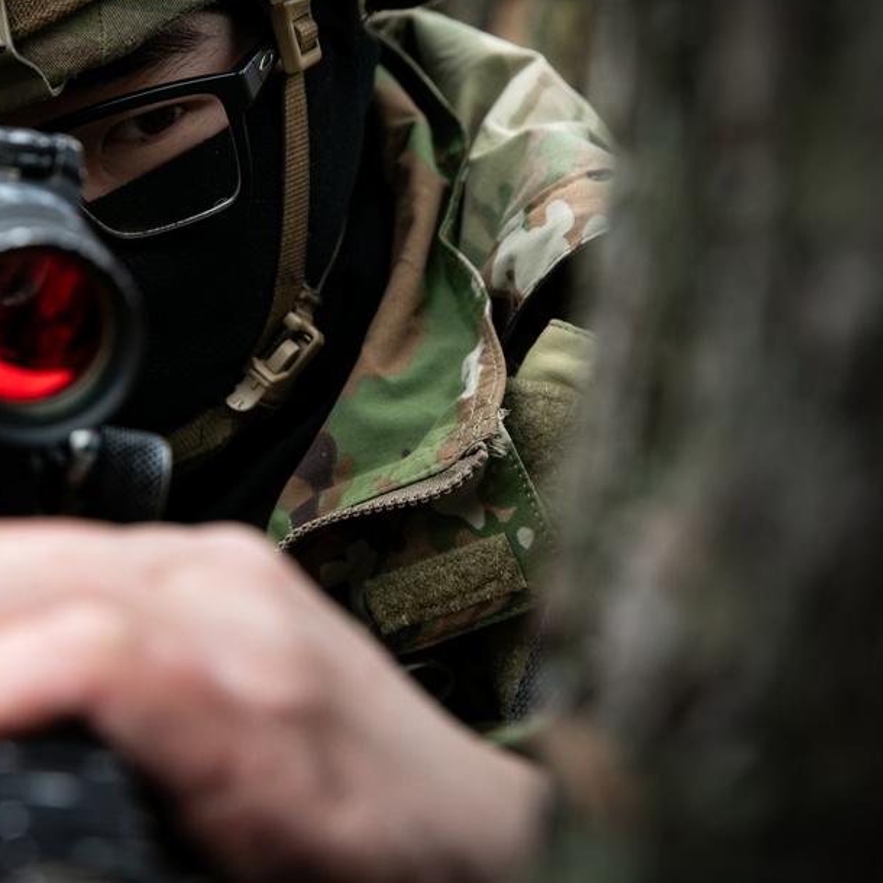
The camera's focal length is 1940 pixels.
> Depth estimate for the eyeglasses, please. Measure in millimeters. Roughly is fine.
557
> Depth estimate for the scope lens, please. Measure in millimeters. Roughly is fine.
419
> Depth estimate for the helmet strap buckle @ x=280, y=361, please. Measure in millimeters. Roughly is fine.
590
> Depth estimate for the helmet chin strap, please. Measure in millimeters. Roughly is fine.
590
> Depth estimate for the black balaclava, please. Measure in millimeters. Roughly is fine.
577
